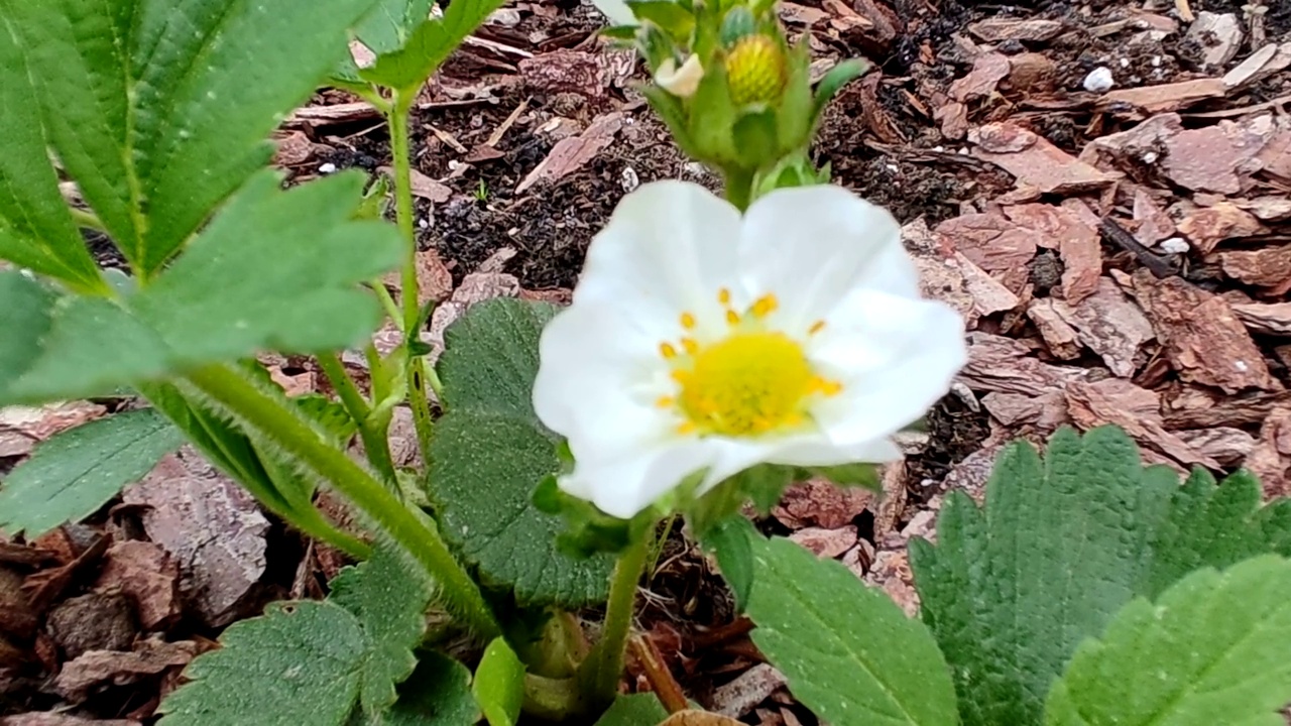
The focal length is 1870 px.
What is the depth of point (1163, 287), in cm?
23.2
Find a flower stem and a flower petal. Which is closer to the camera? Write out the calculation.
Flower stem: at (411, 262), depth ~ 19.8 cm
Flower petal: at (821, 251), depth ~ 14.3 cm
Comparison: 14.3 < 19.8
Closer to the camera: flower petal
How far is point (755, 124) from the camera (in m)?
0.145
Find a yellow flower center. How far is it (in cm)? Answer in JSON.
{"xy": [742, 376], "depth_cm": 14.5}
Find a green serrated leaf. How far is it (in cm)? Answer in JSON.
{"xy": [503, 460], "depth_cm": 17.7}
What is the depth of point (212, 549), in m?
0.204
